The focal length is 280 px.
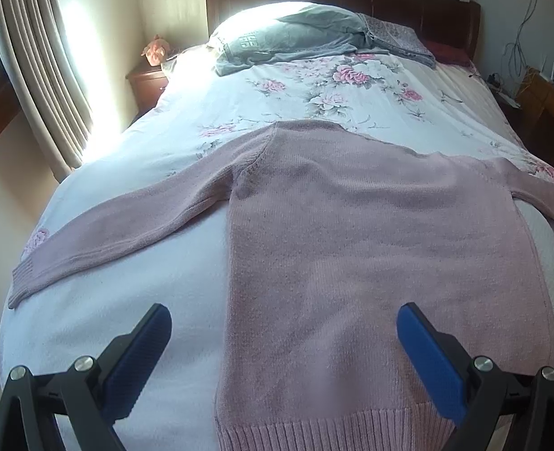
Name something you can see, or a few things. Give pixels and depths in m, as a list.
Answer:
- pink knit sweater [373, 259]: 0.308 m
- nightstand [148, 81]: 1.468 m
- bed [85, 317]: 0.286 m

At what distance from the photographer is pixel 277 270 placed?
30.6cm

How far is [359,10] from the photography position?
1269 mm

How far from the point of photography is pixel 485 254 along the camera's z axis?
0.926 feet

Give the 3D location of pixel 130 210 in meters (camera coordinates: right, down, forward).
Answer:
(-0.241, -0.026, 0.407)

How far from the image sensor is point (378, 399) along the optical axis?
0.212 metres

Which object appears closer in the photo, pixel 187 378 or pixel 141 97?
pixel 187 378

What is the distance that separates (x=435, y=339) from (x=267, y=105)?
0.849 metres

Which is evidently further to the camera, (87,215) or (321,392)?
(87,215)

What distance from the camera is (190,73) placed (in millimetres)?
1007

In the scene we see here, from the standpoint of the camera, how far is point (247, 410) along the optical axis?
0.726ft

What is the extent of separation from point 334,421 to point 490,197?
388 mm

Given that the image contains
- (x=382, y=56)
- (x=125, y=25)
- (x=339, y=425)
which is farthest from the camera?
(x=125, y=25)

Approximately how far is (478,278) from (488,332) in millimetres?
71

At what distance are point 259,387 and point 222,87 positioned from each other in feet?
3.066

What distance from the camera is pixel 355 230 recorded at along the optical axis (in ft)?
1.105

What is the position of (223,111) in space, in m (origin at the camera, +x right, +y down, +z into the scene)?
(-0.164, -0.342, 0.774)

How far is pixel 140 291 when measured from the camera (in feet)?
1.009
